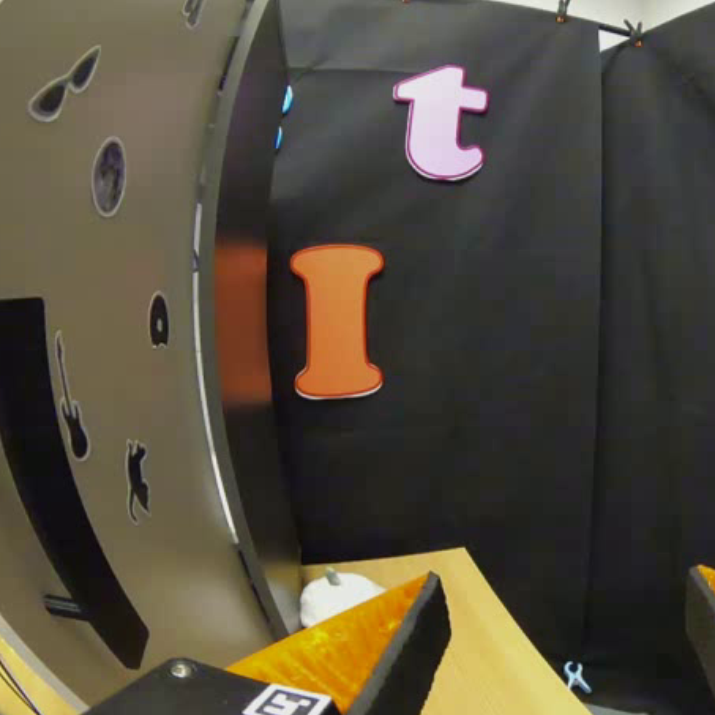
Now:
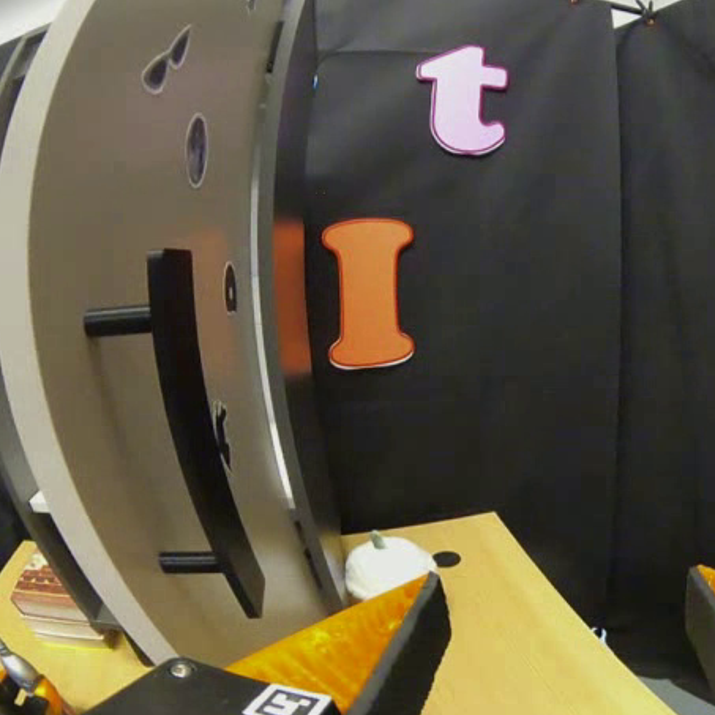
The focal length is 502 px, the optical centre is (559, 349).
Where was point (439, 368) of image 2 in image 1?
[408, 400]
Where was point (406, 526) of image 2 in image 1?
[370, 559]
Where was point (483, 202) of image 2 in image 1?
[458, 229]
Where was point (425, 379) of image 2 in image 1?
[393, 411]
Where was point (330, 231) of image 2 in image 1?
[298, 256]
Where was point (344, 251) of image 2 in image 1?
[312, 278]
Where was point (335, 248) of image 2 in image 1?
[303, 274]
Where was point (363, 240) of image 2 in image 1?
[332, 267]
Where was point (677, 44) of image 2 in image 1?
[665, 67]
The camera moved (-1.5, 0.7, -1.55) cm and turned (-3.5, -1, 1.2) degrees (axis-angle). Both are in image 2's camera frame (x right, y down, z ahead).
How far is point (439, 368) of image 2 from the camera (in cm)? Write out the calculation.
Match in image 1: (408, 400)
Lens distortion: too large to triangulate
Depth ≈ 41.7 cm
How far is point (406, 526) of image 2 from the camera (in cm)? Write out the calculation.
Match in image 1: (370, 559)
Lens distortion: too large to triangulate
Depth ≈ 43.5 cm
